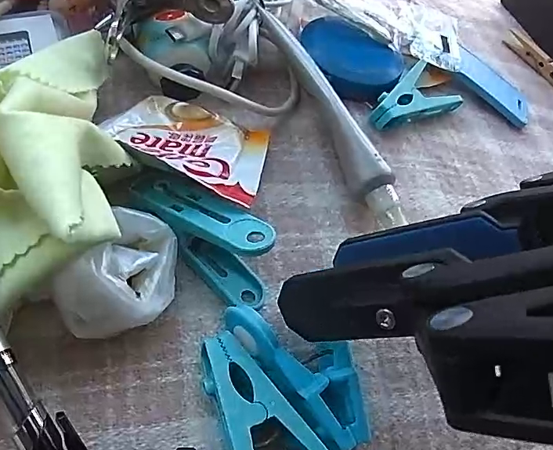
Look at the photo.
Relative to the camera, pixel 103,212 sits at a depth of 11 centimeters.
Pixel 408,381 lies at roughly 14 centimeters from the camera.
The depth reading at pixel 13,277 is 11 centimeters.
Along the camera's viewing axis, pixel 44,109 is 11 centimeters out.
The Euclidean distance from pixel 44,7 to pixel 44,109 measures 12 centimeters.
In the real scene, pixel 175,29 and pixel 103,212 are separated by 10 centimeters, point to point.
